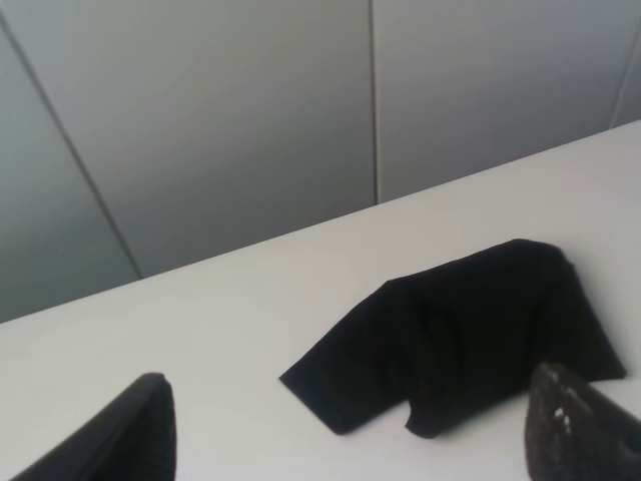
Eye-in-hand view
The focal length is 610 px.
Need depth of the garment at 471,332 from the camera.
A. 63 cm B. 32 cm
A.

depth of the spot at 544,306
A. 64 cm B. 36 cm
A.

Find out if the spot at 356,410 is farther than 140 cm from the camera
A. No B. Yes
A.

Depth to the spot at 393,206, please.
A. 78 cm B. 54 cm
A.

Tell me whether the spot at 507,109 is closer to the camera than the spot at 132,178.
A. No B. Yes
A.

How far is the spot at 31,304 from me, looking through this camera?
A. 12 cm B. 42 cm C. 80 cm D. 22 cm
C.

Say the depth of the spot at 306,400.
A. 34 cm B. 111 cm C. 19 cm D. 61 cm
D.

